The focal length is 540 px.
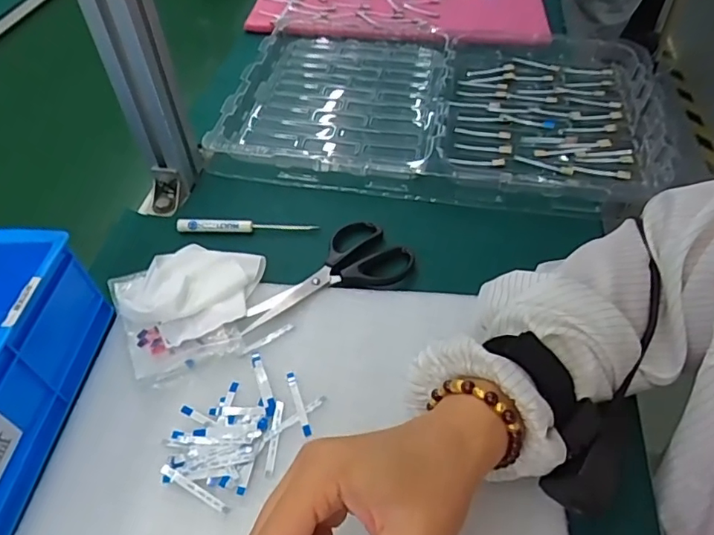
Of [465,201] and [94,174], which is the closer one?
[465,201]

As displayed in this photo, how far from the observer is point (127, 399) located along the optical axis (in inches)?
14.99

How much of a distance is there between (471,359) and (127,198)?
55.5 centimetres

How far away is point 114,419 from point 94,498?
0.052m

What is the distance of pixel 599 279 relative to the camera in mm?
353

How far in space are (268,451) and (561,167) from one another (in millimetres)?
399

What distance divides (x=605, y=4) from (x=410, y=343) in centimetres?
102.2

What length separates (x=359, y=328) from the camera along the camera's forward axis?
419mm

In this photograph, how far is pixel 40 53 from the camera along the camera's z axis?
1.920 ft

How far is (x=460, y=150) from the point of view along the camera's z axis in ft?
1.865

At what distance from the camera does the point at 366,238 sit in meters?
0.485

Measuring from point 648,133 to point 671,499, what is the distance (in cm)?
38.7

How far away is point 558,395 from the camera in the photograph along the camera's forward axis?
31.2 centimetres

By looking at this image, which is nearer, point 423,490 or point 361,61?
point 423,490

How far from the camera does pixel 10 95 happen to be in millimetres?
624

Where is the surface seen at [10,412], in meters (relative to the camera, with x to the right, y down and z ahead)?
(-0.216, 0.091, 0.336)

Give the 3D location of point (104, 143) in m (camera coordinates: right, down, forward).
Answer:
(-0.306, -0.150, 0.654)

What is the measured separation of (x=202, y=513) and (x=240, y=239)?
0.246 meters

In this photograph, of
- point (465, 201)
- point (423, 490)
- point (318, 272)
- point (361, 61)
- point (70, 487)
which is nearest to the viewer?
point (423, 490)

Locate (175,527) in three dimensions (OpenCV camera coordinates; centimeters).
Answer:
(-11.1, 15.9, 32.8)

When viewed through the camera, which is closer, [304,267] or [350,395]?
[350,395]

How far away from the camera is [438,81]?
0.637 meters

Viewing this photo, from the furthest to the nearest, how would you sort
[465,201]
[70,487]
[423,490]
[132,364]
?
[465,201], [132,364], [70,487], [423,490]
